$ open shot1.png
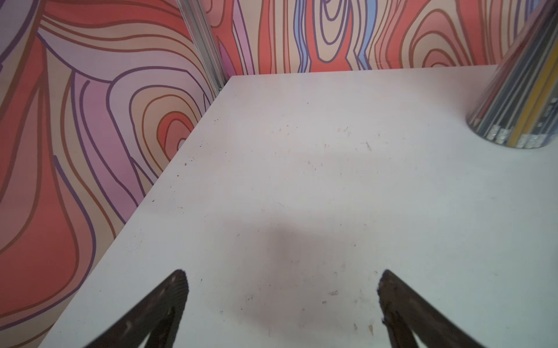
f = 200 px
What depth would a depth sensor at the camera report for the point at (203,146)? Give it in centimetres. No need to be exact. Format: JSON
{"estimate_cm": 33}
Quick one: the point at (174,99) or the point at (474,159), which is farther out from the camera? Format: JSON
{"estimate": "point at (174,99)"}
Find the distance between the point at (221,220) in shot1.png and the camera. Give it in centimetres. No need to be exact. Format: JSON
{"estimate_cm": 24}
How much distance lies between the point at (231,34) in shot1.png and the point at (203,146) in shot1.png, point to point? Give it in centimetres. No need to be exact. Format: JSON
{"estimate_cm": 26}
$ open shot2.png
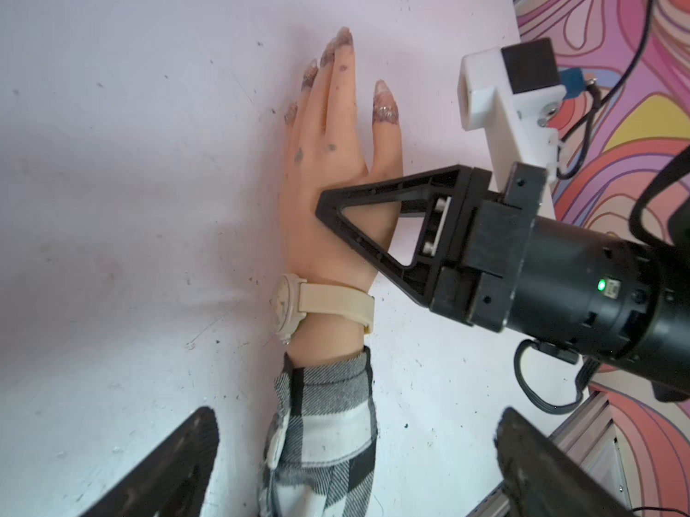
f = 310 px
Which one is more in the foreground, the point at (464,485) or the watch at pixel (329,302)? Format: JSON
{"estimate": "watch at pixel (329,302)"}
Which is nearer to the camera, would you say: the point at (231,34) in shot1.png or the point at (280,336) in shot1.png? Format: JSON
{"estimate": "point at (280,336) in shot1.png"}
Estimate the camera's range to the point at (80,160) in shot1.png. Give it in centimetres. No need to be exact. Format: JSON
{"estimate_cm": 25}
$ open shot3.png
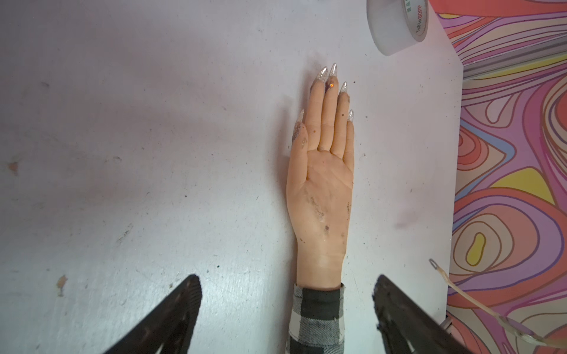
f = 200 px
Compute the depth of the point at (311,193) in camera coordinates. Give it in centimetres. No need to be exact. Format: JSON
{"estimate_cm": 18}
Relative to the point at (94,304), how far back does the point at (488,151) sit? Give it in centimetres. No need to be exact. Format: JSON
{"estimate_cm": 48}
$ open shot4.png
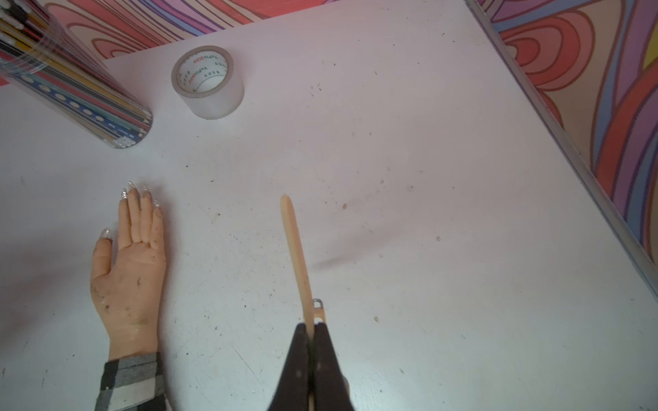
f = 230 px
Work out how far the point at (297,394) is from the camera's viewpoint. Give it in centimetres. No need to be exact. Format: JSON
{"estimate_cm": 6}
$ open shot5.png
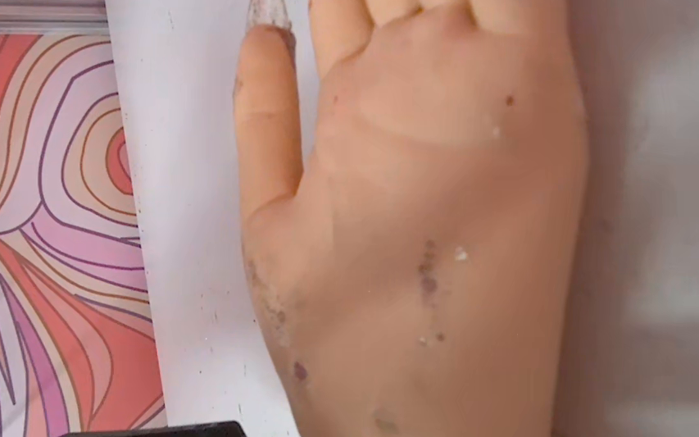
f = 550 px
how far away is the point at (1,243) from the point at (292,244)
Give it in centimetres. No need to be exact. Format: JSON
{"estimate_cm": 64}
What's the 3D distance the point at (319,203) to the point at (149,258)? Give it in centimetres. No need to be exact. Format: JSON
{"estimate_cm": 53}
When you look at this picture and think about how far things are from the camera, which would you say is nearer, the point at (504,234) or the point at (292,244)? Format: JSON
{"estimate": "point at (504,234)"}
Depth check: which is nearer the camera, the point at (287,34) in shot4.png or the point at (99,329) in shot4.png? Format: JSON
{"estimate": "point at (99,329) in shot4.png"}
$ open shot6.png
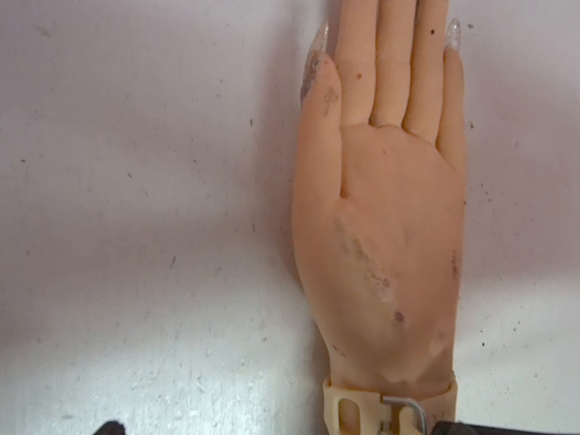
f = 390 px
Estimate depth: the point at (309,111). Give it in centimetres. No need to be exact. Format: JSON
{"estimate_cm": 14}
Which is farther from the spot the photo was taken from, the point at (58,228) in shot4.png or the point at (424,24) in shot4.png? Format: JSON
{"estimate": "point at (424,24) in shot4.png"}
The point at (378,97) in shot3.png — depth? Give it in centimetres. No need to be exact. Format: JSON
{"estimate_cm": 31}
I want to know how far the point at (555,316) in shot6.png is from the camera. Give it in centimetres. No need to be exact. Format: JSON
{"estimate_cm": 28}
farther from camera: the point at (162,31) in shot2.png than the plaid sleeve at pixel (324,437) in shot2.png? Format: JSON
{"estimate": true}
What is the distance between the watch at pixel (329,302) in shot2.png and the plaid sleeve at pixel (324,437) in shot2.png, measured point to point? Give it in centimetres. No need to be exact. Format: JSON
{"estimate_cm": 7}
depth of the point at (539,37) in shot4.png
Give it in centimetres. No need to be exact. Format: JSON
{"estimate_cm": 39}
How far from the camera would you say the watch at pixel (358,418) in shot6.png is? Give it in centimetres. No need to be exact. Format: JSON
{"estimate_cm": 14}
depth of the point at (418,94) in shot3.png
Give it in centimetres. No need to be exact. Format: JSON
{"estimate_cm": 40}
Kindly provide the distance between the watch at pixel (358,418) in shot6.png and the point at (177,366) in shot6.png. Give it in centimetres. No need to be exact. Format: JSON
{"estimate_cm": 7}
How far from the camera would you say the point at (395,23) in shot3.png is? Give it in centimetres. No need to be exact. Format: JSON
{"estimate_cm": 26}
